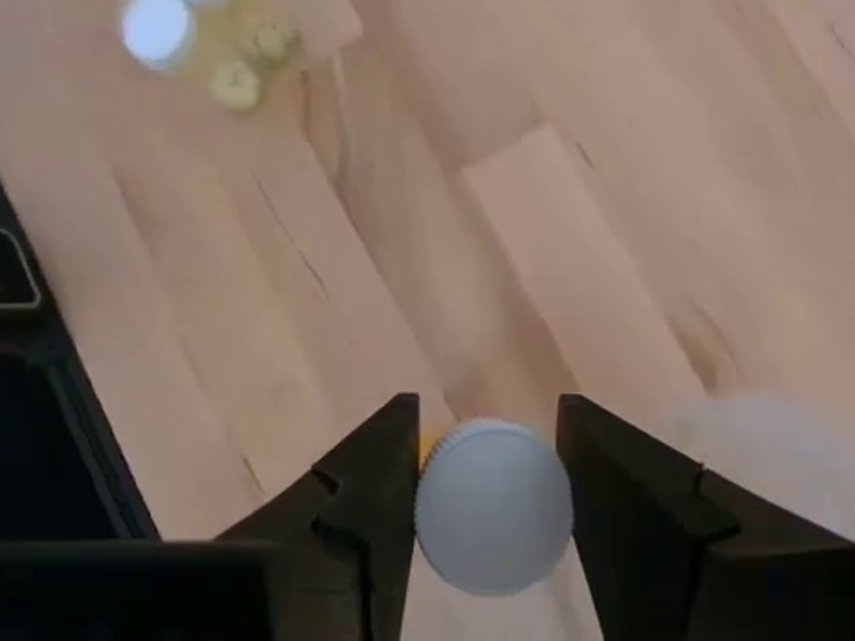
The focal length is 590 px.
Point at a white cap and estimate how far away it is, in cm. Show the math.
Position in the image: (493, 500)
Opposite edges: (494, 420), (494, 594)
Apparent size = 594 − 420 = 174 px
True size ≈ 2.8 cm
Depth = focal length × true size ÷ apparent size = 590 × 2.8 ÷ 174 = 9.5 cm
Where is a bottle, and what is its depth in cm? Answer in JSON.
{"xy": [183, 52], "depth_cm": 21.5}
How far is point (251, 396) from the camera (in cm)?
26.5
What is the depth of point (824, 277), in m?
0.223
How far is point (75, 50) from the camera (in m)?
0.295
